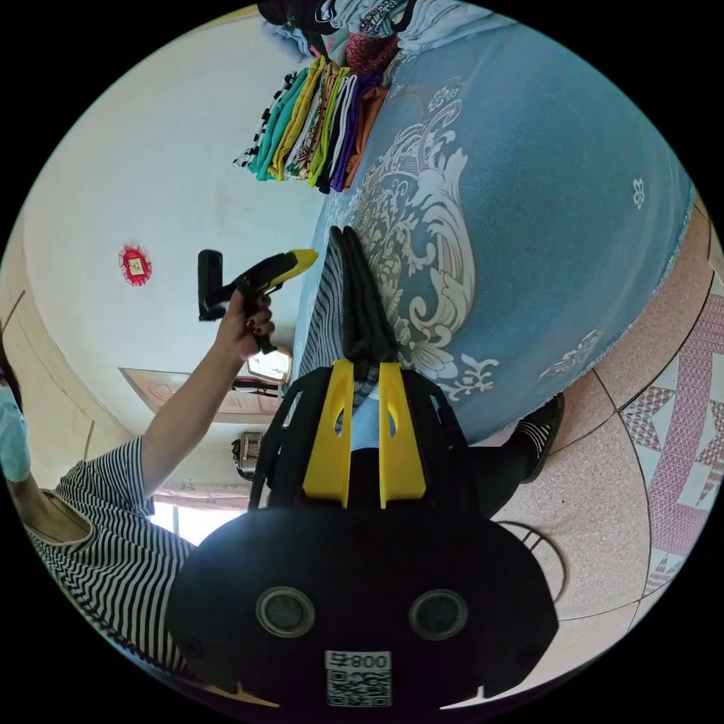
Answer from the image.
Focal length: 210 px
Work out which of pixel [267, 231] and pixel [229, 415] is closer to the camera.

pixel [267, 231]

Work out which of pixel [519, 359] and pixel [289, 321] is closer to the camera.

pixel [519, 359]

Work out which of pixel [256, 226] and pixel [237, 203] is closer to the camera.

pixel [237, 203]

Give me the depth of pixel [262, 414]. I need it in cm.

about 279.3 centimetres

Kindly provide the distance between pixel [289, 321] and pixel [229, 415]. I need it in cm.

about 205.7 centimetres

